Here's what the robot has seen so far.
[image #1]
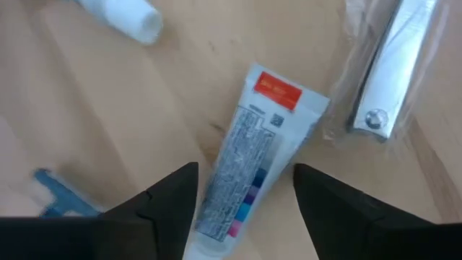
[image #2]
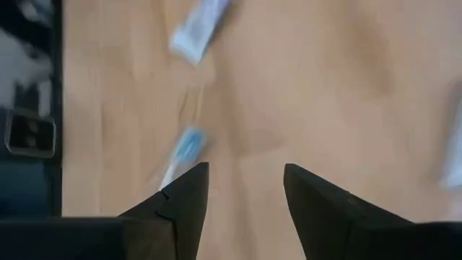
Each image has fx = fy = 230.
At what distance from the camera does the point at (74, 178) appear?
0.251 meters
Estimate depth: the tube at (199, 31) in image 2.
0.233 meters
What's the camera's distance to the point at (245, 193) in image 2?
0.197 meters
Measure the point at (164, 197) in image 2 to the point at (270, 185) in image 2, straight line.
0.136 meters
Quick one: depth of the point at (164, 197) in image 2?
0.070 meters
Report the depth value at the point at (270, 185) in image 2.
0.193 meters
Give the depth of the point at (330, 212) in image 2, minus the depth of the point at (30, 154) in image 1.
-0.063 meters
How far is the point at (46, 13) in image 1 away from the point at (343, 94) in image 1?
0.151 meters
